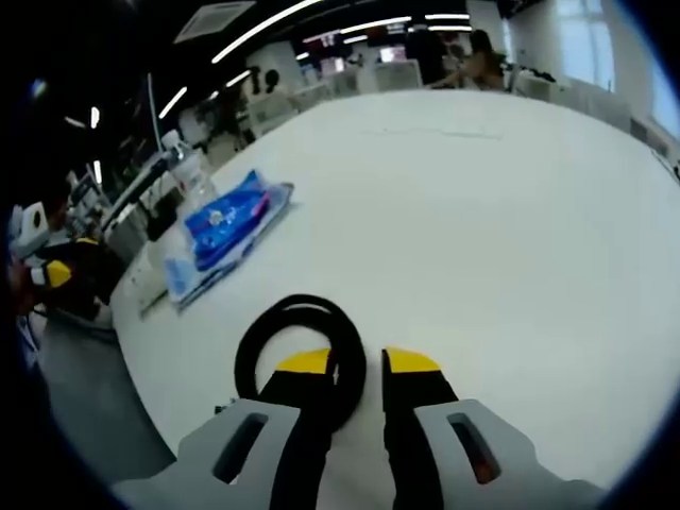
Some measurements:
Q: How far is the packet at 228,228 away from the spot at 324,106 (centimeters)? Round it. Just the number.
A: 85
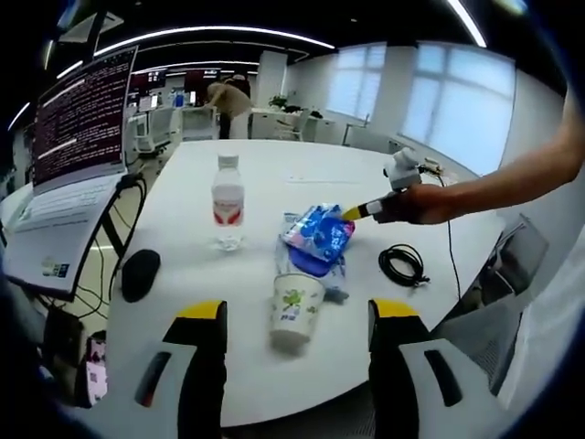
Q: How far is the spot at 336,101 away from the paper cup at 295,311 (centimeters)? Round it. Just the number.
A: 463
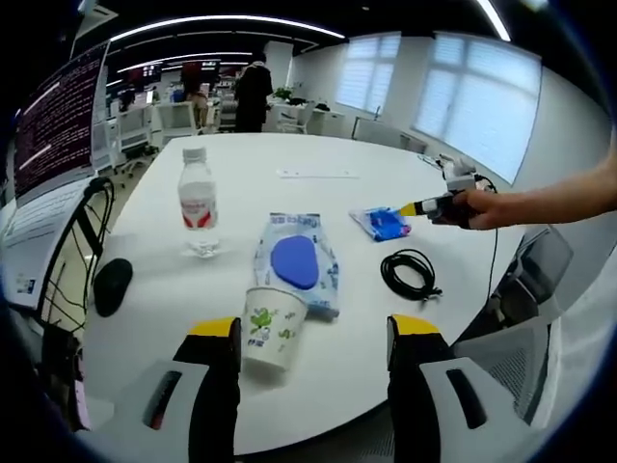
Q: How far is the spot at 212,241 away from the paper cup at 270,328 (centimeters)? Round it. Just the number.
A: 17
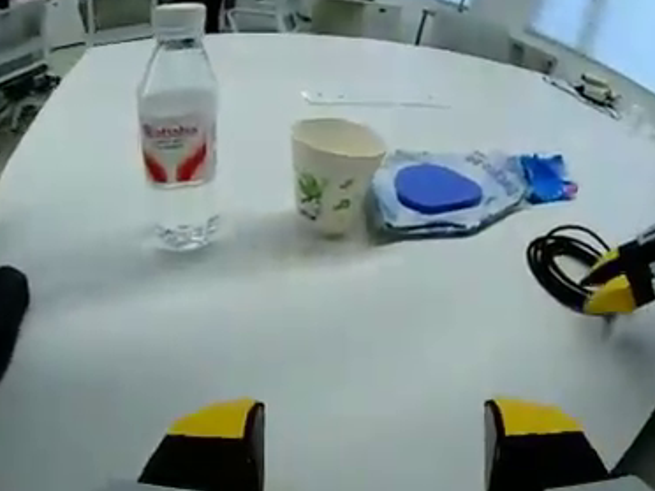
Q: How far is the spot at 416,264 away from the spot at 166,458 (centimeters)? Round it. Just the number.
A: 25
